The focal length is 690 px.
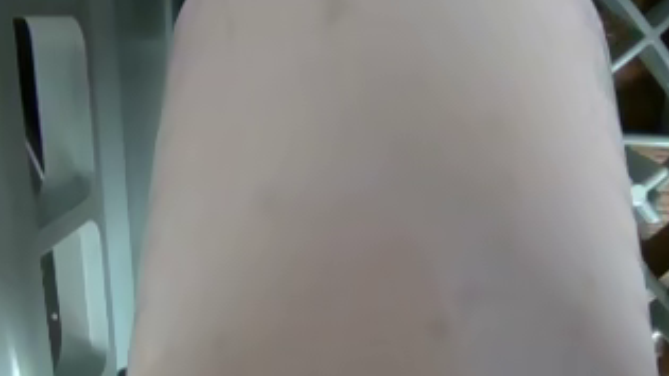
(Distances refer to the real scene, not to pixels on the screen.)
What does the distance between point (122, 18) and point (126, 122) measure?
0.023 meters

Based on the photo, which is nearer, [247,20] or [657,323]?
[247,20]

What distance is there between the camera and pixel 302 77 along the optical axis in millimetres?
72

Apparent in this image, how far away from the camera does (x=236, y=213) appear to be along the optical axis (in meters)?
0.070

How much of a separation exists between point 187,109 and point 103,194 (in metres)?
0.073

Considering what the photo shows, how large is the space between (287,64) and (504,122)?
23mm

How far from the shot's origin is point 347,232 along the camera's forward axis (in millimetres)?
64

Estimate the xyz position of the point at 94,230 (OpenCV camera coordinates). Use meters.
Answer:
(-0.049, 0.009, 0.145)

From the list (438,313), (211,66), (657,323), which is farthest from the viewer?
(657,323)

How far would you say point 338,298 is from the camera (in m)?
0.062

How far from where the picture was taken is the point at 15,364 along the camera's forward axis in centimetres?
11.8

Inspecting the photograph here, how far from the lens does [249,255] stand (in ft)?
0.219

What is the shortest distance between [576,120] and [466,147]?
17 millimetres

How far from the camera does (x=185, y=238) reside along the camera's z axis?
73mm

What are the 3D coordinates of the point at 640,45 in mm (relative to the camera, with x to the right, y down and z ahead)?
(80, -37, 180)

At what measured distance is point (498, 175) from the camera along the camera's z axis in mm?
68

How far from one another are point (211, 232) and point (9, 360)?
6.8cm

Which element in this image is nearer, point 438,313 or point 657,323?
point 438,313

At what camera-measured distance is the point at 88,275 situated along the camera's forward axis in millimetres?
144

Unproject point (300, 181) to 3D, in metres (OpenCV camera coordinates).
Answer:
(-0.003, 0.000, 0.067)

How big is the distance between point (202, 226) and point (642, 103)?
0.163 m

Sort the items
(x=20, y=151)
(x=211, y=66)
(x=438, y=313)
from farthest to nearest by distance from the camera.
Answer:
(x=20, y=151)
(x=211, y=66)
(x=438, y=313)
